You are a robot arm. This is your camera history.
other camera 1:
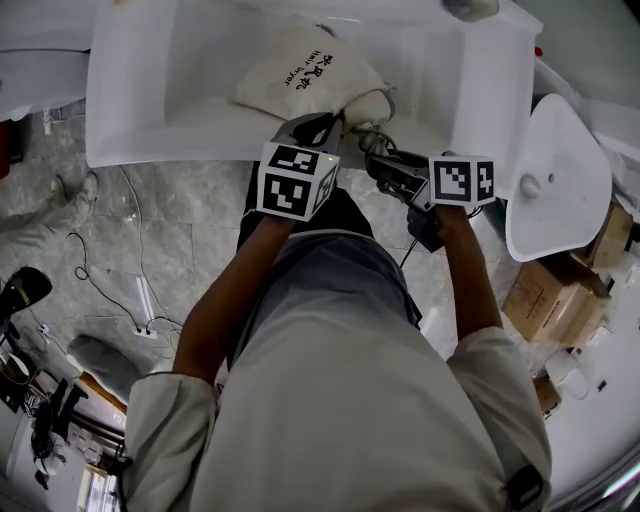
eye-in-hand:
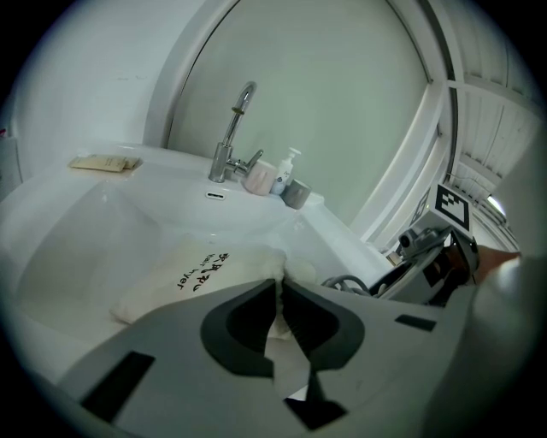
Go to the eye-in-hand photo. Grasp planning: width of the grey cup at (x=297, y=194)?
8.8 cm
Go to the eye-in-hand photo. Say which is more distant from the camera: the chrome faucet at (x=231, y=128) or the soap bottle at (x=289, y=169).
the soap bottle
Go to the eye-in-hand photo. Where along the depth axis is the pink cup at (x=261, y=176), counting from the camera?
35.3 cm
